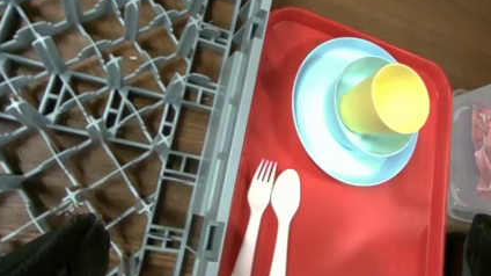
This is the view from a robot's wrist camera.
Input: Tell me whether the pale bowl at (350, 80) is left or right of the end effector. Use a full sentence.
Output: To reach the pale bowl at (350, 80), the hand has to go right.
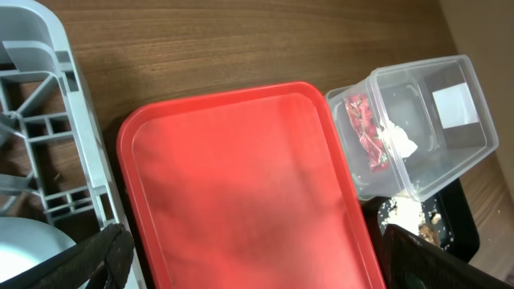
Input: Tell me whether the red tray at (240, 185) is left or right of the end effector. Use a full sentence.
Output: To reach the red tray at (240, 185), the hand has to go left.
